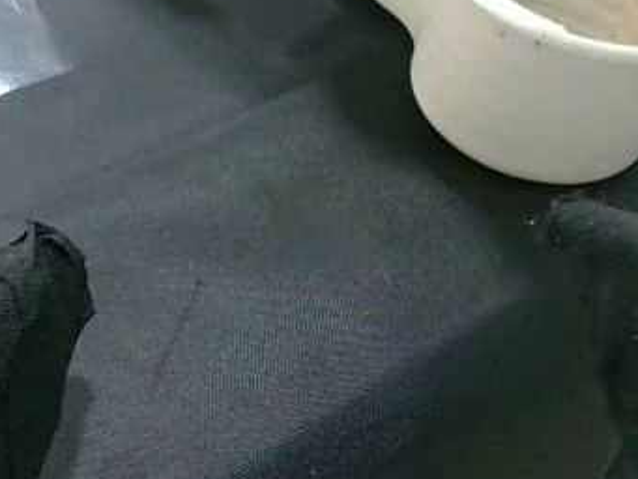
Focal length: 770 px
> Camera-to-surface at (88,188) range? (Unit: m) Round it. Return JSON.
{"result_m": 0.16}
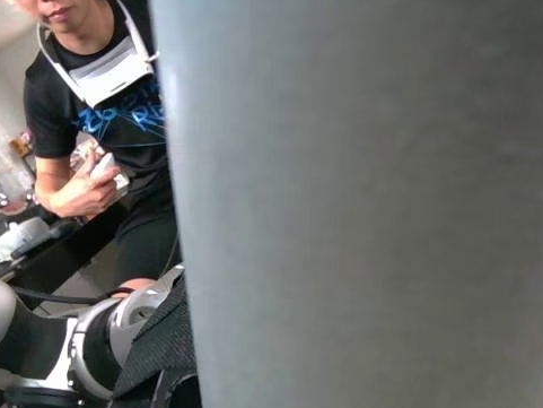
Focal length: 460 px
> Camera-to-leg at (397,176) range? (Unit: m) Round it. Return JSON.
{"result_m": 0.05}
